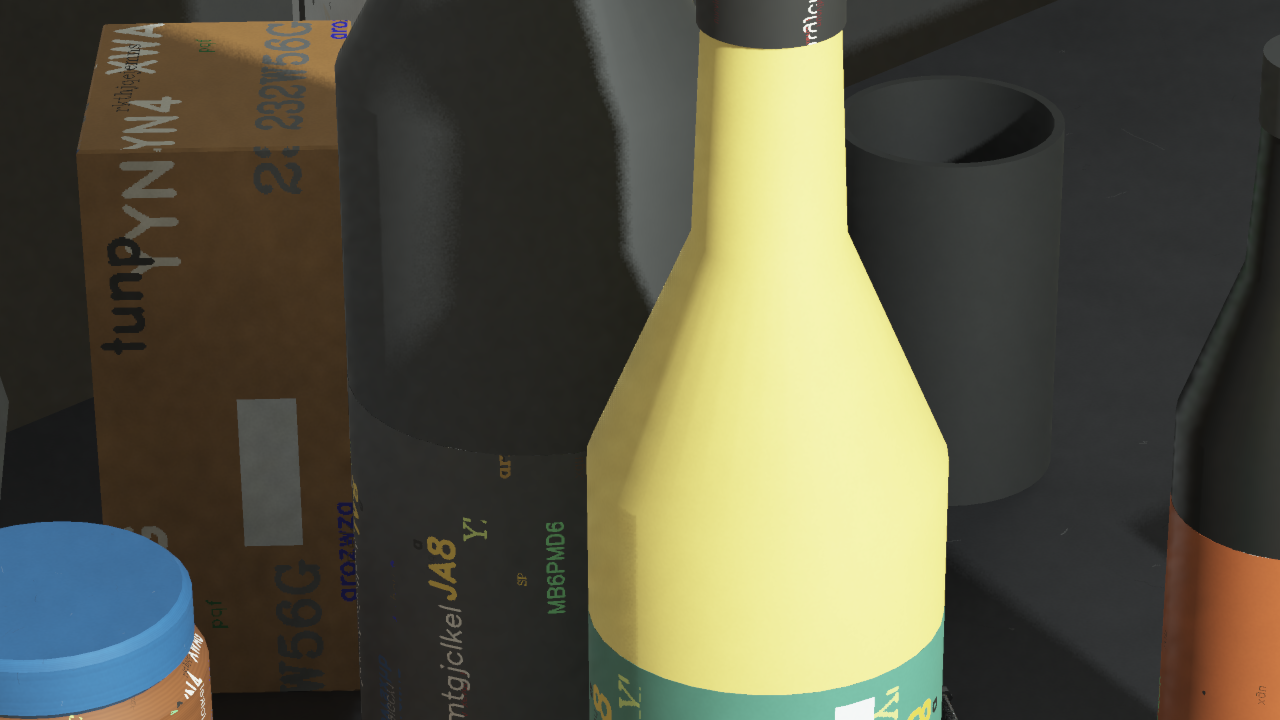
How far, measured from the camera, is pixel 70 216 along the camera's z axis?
4.996ft

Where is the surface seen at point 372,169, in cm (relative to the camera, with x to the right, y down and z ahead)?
(-5.9, -4.2, 93.5)

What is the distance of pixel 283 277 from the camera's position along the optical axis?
3.600ft

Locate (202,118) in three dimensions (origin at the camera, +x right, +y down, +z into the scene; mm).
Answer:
(-114, -63, 1097)

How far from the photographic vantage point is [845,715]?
2.861 ft

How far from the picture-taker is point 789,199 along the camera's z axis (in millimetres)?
841

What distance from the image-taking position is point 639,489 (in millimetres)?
860

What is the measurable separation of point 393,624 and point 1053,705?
236 mm

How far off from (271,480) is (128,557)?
170mm

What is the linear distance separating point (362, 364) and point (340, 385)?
0.485ft

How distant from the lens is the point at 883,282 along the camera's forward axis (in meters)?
1.221

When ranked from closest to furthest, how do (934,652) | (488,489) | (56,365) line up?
(934,652), (488,489), (56,365)

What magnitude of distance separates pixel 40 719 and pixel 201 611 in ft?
0.721

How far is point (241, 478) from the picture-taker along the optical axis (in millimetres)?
1124

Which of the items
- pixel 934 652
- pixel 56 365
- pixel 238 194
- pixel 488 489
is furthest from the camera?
pixel 56 365

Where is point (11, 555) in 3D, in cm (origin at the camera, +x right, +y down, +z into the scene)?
(-14.3, 4.4, 95.7)

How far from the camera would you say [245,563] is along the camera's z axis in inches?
44.71

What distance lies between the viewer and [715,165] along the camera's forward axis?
842mm

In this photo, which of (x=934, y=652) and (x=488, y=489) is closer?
(x=934, y=652)

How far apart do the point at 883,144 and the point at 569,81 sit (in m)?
0.353

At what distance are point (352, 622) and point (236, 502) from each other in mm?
48

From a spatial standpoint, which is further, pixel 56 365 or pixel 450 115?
pixel 56 365

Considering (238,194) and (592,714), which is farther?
(238,194)
